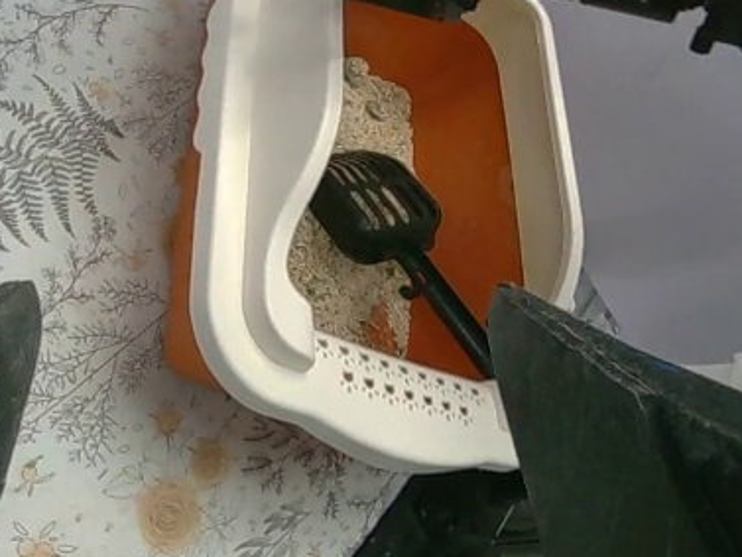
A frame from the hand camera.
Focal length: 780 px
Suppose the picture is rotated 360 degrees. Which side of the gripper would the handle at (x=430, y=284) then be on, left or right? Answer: right
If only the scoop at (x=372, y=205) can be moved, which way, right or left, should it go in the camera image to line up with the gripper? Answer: left
